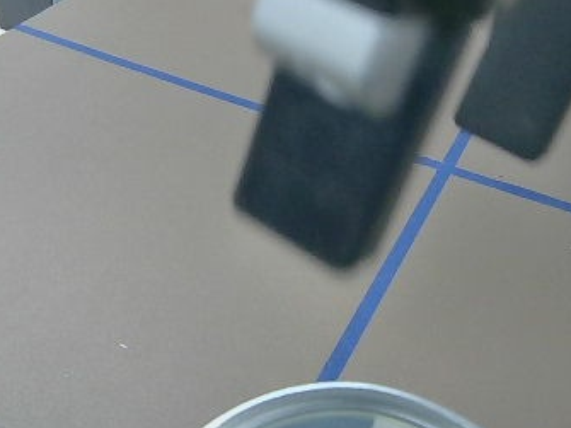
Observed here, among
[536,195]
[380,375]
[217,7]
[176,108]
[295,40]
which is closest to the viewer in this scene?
[295,40]

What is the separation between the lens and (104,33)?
691 mm

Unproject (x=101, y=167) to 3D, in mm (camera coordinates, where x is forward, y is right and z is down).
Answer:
(549, -127, -32)

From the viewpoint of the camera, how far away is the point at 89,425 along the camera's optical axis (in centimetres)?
39.6

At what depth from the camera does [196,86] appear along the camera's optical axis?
2.083ft

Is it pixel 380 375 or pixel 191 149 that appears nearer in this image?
pixel 380 375

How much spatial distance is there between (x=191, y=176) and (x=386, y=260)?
14.9 cm

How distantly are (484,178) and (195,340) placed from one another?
0.246 m

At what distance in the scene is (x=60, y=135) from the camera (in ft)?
1.889

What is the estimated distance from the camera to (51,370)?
1.378 feet

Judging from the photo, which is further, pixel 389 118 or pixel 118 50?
pixel 118 50

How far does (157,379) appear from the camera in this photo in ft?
1.374

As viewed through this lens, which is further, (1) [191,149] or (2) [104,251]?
(1) [191,149]

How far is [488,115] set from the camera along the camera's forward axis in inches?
8.13

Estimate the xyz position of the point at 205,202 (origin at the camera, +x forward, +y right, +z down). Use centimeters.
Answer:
(52.8, -5.3, -0.8)

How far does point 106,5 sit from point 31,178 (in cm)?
25.6

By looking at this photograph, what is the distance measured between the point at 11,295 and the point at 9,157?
5.25 inches

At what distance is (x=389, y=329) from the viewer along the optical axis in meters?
0.451

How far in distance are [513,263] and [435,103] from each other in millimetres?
401

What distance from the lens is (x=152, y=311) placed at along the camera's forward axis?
1.490 feet

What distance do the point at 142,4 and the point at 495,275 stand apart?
432 mm

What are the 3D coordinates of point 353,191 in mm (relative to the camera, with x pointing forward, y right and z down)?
(125, 11, -4)

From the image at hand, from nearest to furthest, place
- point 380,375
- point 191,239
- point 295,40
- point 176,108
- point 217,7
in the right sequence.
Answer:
point 295,40, point 380,375, point 191,239, point 176,108, point 217,7
